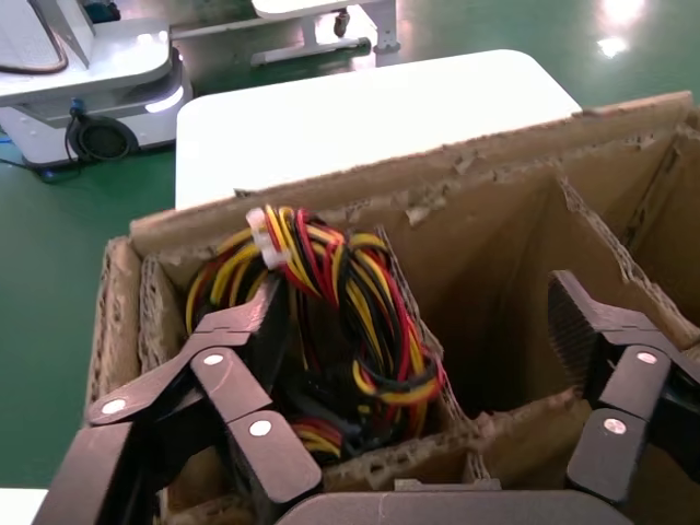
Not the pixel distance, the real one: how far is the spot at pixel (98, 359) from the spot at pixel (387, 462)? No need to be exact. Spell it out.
three inches
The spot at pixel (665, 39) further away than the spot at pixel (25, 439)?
yes
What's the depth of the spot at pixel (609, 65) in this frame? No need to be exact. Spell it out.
eighty inches
